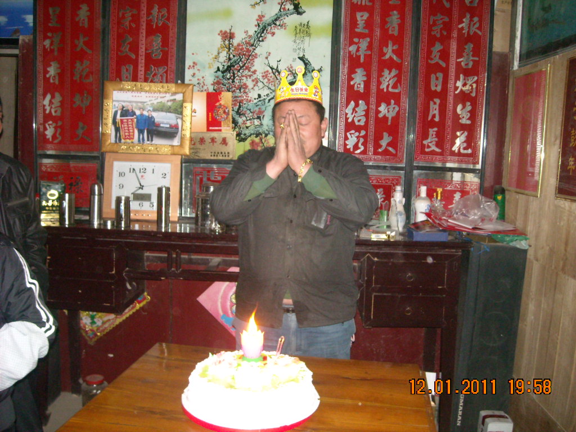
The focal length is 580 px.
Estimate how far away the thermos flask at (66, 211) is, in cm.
310.2
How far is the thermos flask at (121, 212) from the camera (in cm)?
281.6
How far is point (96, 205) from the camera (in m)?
3.062
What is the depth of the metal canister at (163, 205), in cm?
285.0
